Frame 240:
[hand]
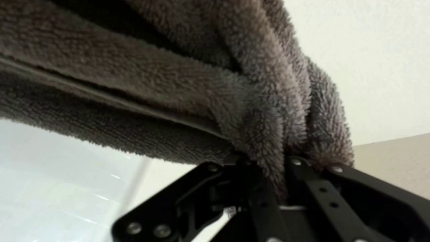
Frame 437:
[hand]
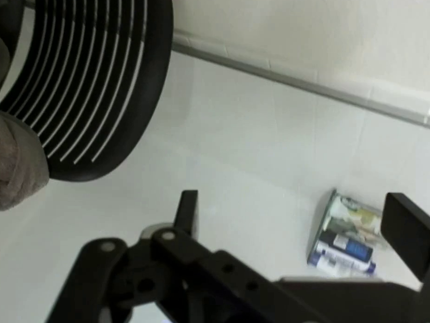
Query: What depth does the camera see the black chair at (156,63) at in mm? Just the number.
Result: 639
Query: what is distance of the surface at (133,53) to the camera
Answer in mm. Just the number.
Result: 654
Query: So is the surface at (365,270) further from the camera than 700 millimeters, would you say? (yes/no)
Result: yes
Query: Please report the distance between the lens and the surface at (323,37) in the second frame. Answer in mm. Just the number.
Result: 607
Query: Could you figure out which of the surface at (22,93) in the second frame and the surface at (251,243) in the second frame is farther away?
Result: surface at (251,243) in the second frame
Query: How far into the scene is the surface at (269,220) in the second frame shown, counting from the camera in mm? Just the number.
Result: 1296
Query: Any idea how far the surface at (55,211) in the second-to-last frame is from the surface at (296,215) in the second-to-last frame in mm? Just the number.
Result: 1236
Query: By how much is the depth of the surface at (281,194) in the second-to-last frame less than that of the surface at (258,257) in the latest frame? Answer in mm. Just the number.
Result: 1158
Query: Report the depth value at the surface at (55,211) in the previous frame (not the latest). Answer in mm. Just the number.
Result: 1046
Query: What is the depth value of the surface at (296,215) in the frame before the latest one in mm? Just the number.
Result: 92
